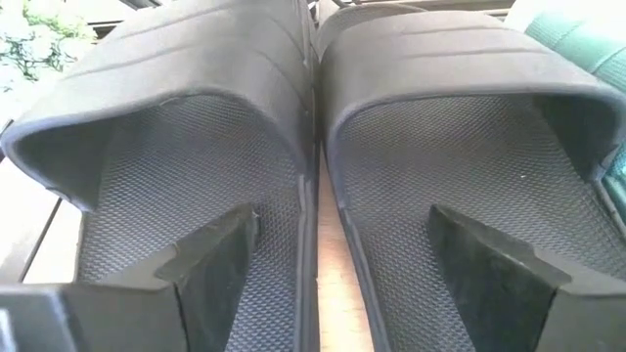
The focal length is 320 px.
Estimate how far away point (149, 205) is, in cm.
11.9
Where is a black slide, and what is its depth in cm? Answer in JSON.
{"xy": [474, 127], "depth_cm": 12.9}
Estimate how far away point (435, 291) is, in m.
0.101
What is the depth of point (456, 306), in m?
0.089
